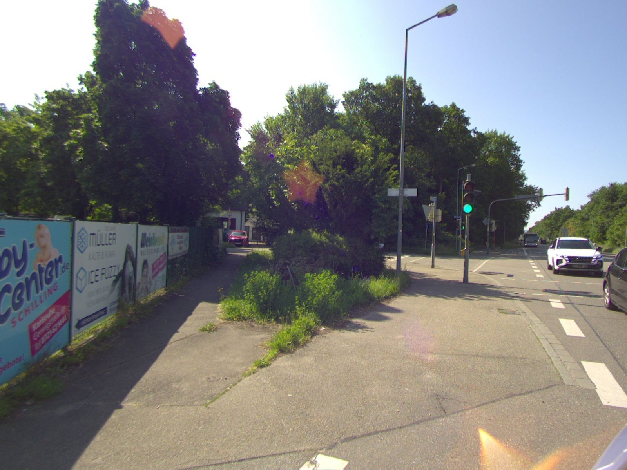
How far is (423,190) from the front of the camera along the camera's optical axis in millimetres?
45760

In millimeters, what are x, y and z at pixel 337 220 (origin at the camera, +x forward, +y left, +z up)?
(13728, -887, 503)

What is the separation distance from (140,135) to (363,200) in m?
8.22

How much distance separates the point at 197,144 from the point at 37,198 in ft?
48.4

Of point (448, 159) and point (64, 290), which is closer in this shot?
point (64, 290)

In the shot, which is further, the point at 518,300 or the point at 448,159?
the point at 448,159

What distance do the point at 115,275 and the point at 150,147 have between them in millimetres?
9332

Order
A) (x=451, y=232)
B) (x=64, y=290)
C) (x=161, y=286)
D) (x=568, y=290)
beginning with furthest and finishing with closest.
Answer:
1. (x=451, y=232)
2. (x=568, y=290)
3. (x=161, y=286)
4. (x=64, y=290)

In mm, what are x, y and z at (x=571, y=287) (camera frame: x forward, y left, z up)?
(11953, -8125, -1585)

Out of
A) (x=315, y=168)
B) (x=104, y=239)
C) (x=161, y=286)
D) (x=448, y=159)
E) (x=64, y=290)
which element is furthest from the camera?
(x=448, y=159)

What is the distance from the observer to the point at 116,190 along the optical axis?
1453 centimetres

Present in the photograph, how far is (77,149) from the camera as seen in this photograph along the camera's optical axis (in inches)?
615

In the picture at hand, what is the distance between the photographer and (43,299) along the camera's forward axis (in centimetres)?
411

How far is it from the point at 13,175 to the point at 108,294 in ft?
77.8

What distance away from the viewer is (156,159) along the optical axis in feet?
47.9

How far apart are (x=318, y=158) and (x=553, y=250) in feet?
42.7

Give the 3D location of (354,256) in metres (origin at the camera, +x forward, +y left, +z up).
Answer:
(12.45, -1.32, -0.66)

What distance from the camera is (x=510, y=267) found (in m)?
19.6

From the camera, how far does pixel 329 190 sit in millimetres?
13790

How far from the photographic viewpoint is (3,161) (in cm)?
2192

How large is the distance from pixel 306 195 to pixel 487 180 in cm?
5084

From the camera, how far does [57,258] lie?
4.38m
